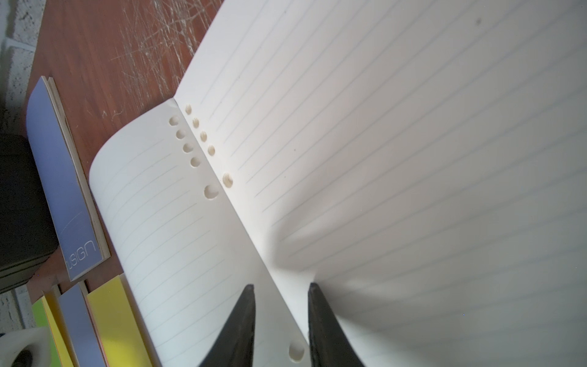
larger camera distance the spot at pixel column 197, row 151 or the spot at pixel column 129, row 302: the spot at pixel column 129, row 302
the spot at pixel column 179, row 224 camera depth: 11.7cm
the spot at pixel column 179, row 224–the spot at pixel column 129, row 302 distance: 15.7cm
